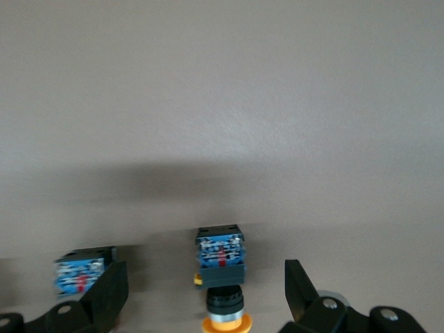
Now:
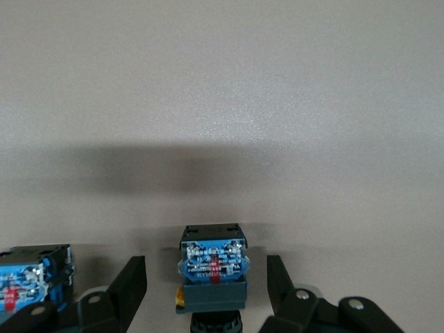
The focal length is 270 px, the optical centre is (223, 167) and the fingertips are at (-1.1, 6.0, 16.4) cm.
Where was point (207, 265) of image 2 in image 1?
[216, 253]
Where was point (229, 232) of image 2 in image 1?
[230, 230]
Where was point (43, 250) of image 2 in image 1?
[98, 250]
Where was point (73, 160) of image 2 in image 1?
[113, 182]
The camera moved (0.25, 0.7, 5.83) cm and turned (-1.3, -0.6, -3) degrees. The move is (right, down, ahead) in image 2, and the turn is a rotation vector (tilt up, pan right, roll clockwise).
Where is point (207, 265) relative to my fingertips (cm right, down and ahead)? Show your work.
Same point in image 1: (216, 253)
Lens distortion: small
Corrected for the turn = (216, 253) rotated by (1.3, 0.6, 3) degrees = (215, 246)
Parallax in y = 246 - 265 = -19 px
Pixels from centre = 246 - 167 = 79 px
Depth = (focal length * move down - pixels from centre * move ahead) / parallax = (270 * 0.7 - 79 * 5.83) / (-19) = (189 - 460.57) / (-19) = -271.57 / (-19) = 14.3 cm
Right of the camera = (x - centre x) * depth / focal length = (207 - 223) * 14.3 / 270 = -0.8 cm
Down from the camera = (y - centre y) * depth / focal length = (265 - 167) * 14.3 / 270 = 5.2 cm
Offset = (right, down, depth) - fingertips = (-0.8, 5.2, 14.3) - (-1.1, 6.0, 16.4) = (0.3, -0.8, -2.1) cm
Between the fingers? yes
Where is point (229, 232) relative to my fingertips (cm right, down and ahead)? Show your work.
Same point in image 1: (230, 230)
Lens distortion: small
Corrected for the turn = (230, 230) rotated by (1.3, 0.6, 3) degrees = (230, 224)
Parallax in y = 224 - 232 = -8 px, too small to triangulate
Depth by eye ≈ 14.7 cm
Right of the camera = (x - centre x) * depth / focal length = (229 - 223) * 14.7 / 270 = 0.3 cm
Down from the camera = (y - centre y) * depth / focal length = (232 - 167) * 14.7 / 270 = 3.5 cm
Offset = (right, down, depth) - fingertips = (0.3, 3.5, 14.7) - (-1.1, 6.0, 16.4) = (1.4, -2.5, -1.7) cm
Between the fingers? no
